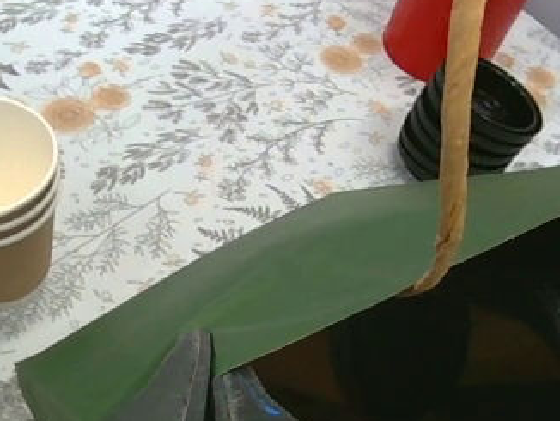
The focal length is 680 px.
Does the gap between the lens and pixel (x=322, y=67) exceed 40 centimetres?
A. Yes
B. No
A
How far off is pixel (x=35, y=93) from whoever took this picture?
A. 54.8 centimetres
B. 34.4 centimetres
A
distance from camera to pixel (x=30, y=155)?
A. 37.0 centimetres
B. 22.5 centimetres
A
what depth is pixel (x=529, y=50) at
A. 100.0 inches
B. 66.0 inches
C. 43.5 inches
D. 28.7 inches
D
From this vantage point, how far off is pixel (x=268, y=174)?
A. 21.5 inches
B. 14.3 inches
A
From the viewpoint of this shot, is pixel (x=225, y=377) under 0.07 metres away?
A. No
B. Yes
A
